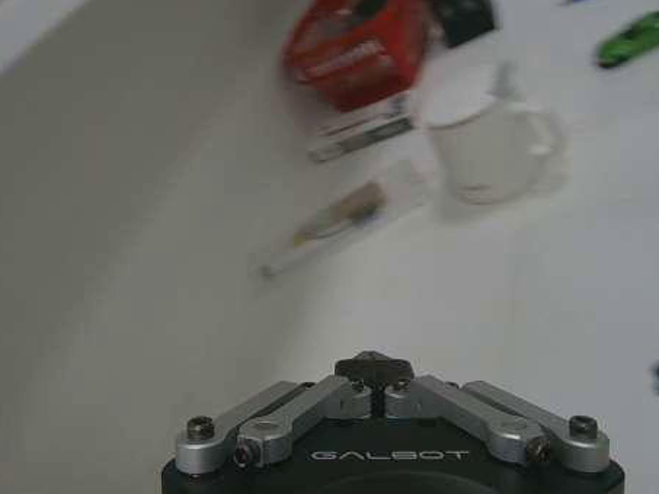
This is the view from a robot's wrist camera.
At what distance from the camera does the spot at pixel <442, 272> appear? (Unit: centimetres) 50.5
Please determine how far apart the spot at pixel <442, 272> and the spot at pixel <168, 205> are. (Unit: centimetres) 28.9
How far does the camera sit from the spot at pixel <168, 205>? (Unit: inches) 23.4
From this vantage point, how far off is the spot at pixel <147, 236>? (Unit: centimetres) 56.7
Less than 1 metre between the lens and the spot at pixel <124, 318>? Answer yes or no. yes
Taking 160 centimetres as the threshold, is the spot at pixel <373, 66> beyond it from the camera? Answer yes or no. no
